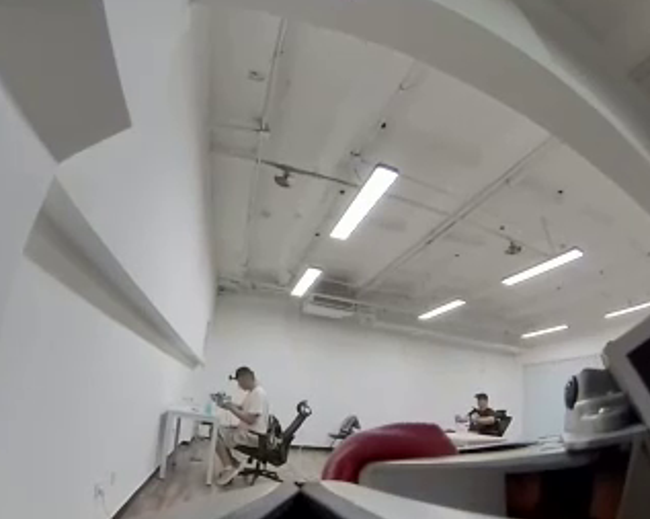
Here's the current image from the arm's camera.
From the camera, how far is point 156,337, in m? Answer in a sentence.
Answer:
Its depth is about 2.3m.
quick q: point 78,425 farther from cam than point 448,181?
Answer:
No
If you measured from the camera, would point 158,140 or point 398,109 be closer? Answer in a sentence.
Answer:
It looks like point 158,140 is nearer.
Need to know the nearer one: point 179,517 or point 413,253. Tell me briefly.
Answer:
Should be point 179,517.
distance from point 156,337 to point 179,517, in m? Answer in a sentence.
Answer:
That's roughly 2.7m.
